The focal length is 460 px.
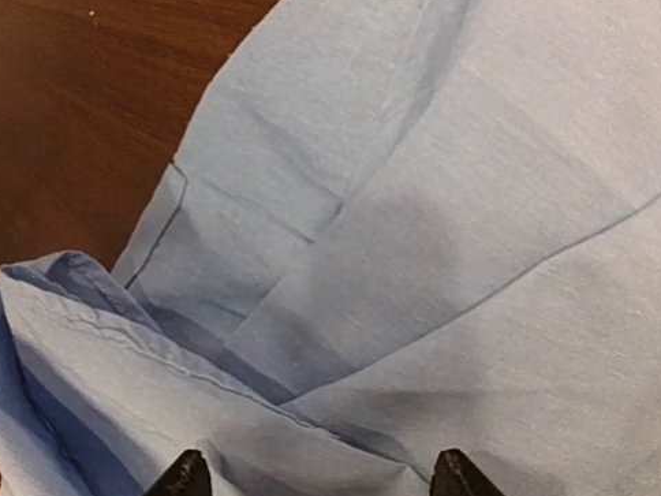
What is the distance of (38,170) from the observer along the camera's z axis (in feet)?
0.586

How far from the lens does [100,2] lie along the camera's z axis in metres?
0.185

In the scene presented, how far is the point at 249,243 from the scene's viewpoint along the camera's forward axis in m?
0.131

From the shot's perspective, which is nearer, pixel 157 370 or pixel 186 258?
pixel 157 370

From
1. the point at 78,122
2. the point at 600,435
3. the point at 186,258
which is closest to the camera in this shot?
the point at 600,435

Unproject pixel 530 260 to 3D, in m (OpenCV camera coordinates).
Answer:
(0.049, 0.003, 0.107)

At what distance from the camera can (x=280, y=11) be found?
141 millimetres

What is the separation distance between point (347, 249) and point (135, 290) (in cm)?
7.0

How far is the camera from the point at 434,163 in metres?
0.117

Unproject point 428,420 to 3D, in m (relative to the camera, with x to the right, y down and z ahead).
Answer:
(0.024, 0.042, 0.107)

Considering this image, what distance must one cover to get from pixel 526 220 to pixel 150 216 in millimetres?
114

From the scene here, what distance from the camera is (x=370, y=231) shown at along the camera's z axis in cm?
12.1

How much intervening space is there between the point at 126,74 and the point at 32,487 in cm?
15.7

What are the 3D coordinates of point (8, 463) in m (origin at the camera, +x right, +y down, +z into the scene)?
(-0.091, 0.063, 0.100)

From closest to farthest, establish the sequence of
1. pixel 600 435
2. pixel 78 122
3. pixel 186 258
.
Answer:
pixel 600 435, pixel 186 258, pixel 78 122

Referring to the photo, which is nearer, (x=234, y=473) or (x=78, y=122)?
(x=234, y=473)

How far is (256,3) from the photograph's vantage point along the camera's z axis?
15.7 cm

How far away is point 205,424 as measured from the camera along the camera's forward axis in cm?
11.0

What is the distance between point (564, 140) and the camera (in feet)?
0.337

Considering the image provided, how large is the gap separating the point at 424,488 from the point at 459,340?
38 millimetres

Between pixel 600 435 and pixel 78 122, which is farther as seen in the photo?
pixel 78 122

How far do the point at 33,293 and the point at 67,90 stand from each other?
0.397 ft

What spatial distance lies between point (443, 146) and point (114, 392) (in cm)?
10.9
